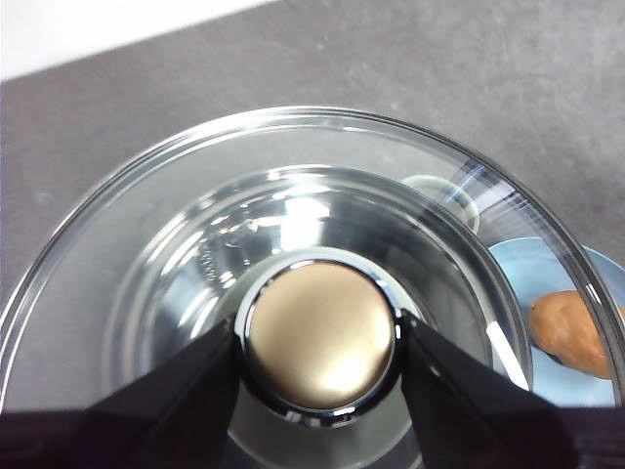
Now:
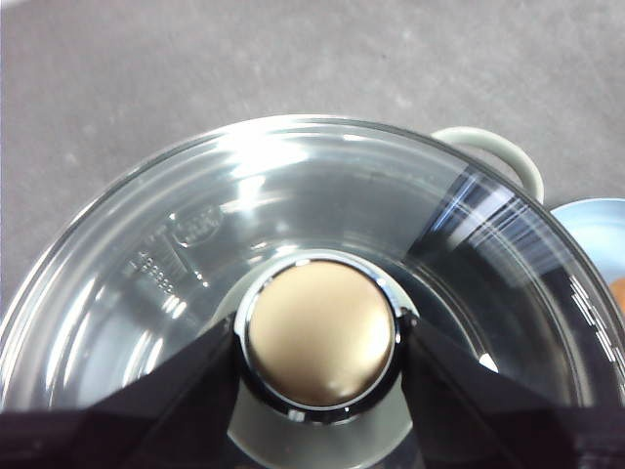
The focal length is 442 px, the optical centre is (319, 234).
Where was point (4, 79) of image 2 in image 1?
[69, 121]
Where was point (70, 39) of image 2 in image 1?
[125, 94]
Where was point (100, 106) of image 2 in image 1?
[148, 147]
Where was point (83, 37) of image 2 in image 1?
[135, 93]
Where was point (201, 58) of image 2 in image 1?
[230, 115]
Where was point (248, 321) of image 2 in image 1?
moved
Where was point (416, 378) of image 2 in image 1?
on the gripper
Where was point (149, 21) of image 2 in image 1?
[190, 84]
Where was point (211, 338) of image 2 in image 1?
on the gripper
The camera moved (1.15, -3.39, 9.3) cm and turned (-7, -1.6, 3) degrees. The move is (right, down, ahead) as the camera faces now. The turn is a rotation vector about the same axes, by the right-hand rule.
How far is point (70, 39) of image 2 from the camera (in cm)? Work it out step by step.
Match in image 1: (125, 94)
Lens distortion: small
Without the rotation = (125, 94) rotated by (7, 1.6, -3) degrees = (122, 45)
Shift in x = 122 − 70 = 52 px
Pixels from centre = 122 − 319 = -197 px
Depth = (focal length × move right − pixels from centre × move ahead) / shift = (442 × 1.15 − (-197) × 9.3) / 52 = (508.3 − (-1832.1)) / 52 = 2340.4 / 52 = 45.0 cm
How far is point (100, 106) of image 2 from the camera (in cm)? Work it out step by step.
Match in image 1: (148, 147)
Lens distortion: small
Without the rotation = (148, 147) rotated by (7, 1.6, -3) degrees = (151, 100)
Shift in x = 151 − 100 = 51 px
Pixels from centre = 151 − 319 = -168 px
Depth = (focal length × move right − pixels from centre × move ahead) / shift = (442 × 1.15 − (-168) × 9.3) / 51 = (508.3 − (-1562.4)) / 51 = 2070.7 / 51 = 40.6 cm
